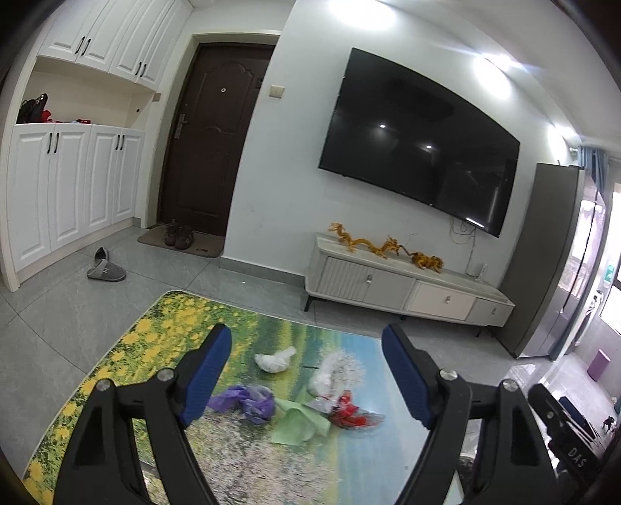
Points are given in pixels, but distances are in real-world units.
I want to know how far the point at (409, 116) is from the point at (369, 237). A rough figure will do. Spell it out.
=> Three feet
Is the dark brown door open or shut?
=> The dark brown door is shut.
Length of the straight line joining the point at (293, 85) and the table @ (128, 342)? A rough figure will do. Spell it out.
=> Five feet
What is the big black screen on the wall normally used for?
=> It is normally used for watching programmes and films.
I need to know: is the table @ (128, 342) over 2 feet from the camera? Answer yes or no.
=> No
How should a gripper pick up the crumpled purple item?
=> Pinch a raised fold gently and lift slowly so the thin material doesn't tear or slip.
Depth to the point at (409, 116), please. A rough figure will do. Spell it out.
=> Four feet
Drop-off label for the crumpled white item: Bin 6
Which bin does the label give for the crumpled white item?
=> The label says it goes in bin 6.
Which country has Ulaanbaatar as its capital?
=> Mongolia
